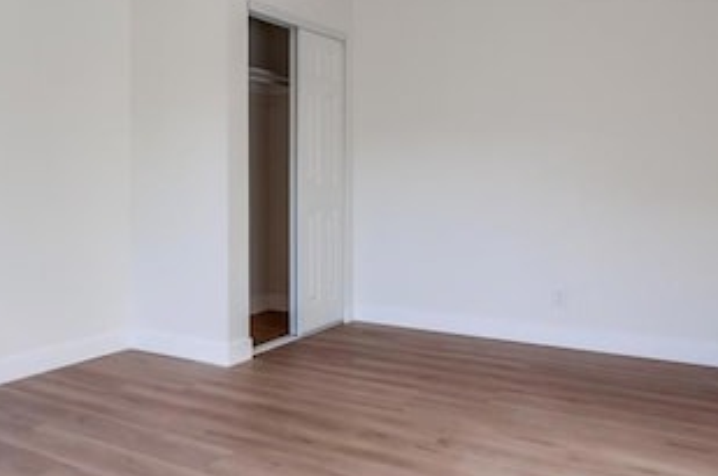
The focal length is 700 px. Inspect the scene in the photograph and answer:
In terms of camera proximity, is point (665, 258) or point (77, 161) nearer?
point (77, 161)

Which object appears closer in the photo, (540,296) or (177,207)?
(177,207)

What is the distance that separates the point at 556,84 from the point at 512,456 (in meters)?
2.69

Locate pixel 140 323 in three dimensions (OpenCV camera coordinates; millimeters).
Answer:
(-1405, 554, 4343)

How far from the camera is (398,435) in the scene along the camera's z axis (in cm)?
314

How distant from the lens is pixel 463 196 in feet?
16.9

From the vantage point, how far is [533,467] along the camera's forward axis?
9.51 ft

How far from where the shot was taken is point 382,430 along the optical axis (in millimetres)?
3190

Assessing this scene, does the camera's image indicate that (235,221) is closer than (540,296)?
Yes

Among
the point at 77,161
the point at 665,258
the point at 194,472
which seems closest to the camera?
the point at 194,472

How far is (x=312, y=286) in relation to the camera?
16.4 ft

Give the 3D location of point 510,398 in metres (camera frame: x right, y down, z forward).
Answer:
(0.70, 0.78, 3.76)

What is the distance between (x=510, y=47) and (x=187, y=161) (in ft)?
7.68

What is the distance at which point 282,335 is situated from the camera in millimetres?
4959

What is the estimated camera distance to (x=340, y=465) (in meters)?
2.78

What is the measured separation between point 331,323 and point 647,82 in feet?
8.46

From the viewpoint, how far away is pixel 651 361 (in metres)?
4.66

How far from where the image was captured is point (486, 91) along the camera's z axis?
5.02 m

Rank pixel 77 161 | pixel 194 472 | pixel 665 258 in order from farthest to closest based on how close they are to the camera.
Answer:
1. pixel 665 258
2. pixel 77 161
3. pixel 194 472

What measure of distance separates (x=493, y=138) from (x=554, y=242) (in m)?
0.79

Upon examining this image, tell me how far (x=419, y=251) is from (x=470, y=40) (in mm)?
1544

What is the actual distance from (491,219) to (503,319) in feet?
2.23

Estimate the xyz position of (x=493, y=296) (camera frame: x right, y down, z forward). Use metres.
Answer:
(0.87, 0.38, 5.11)
